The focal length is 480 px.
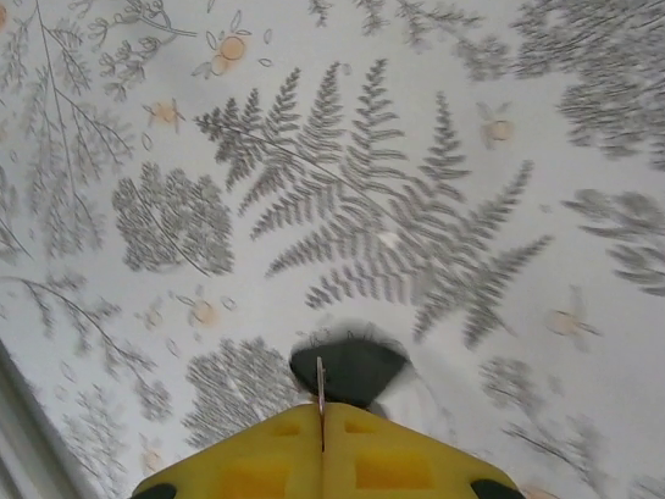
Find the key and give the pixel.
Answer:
(321, 391)

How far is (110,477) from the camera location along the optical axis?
217 mm

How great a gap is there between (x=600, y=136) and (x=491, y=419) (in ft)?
0.353

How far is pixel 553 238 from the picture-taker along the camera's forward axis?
17.1cm

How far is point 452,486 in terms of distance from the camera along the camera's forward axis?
0.062m

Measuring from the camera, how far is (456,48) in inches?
7.39

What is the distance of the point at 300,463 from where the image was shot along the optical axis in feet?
0.225

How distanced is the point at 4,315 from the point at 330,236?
186mm

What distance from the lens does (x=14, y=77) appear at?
0.261 metres

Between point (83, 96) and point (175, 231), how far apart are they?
9.5 cm

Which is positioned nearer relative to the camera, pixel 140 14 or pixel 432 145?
pixel 432 145

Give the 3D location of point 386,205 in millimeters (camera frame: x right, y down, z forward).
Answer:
(21, -17, 190)

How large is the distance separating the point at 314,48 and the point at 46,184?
158mm

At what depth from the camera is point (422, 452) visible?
0.071 meters

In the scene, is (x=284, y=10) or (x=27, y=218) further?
(x=27, y=218)

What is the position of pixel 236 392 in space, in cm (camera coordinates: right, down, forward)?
(-4.1, 6.1, 20.2)

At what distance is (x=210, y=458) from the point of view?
7.0 cm

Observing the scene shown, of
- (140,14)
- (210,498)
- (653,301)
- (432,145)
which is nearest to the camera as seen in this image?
(210,498)
